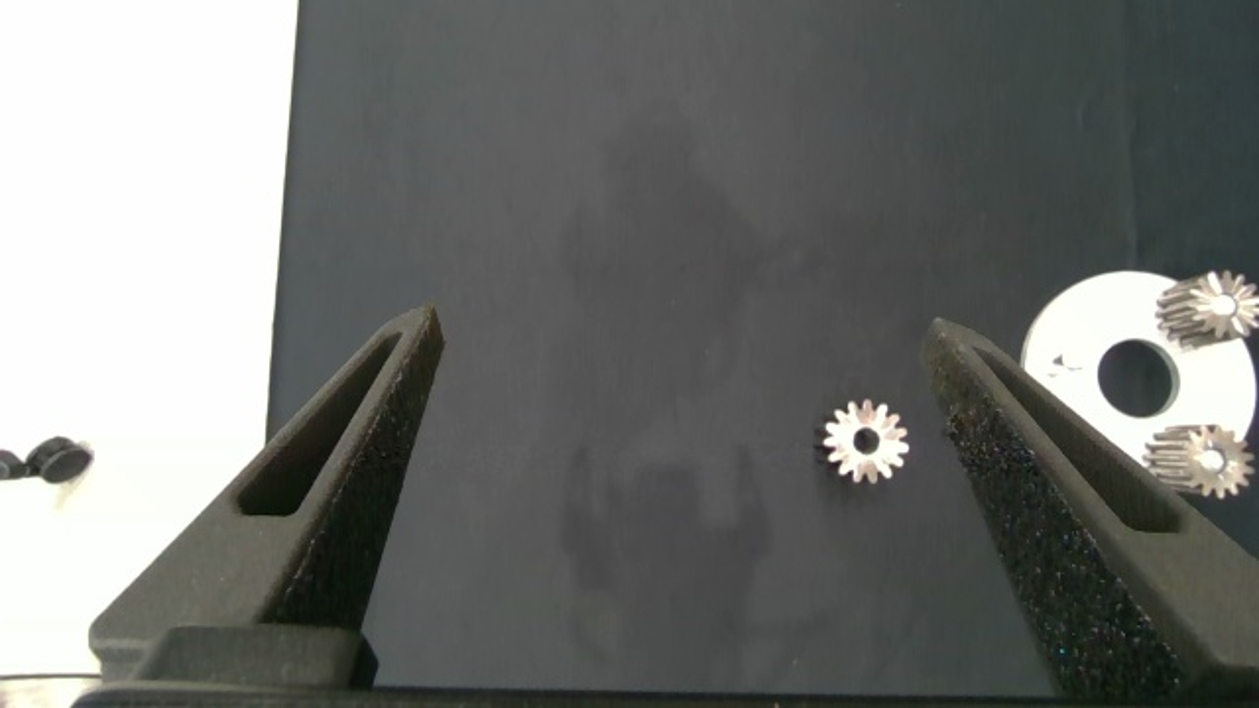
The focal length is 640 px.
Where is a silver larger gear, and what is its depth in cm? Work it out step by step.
Location: (1208, 305)
Edge pixels: (1202, 276), (1216, 341)
Apparent size = √((1216 - 1202)² + (341 - 276)²) = 66 px
Actual size ≈ 4.0 cm
Depth = focal length × actual size / apparent size = 640 × 4.0 / 66 = 38.8 cm
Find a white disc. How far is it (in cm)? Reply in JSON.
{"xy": [1098, 315], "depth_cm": 40.8}
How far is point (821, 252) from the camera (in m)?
0.433
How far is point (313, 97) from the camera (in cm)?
47.1
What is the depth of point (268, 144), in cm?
46.8
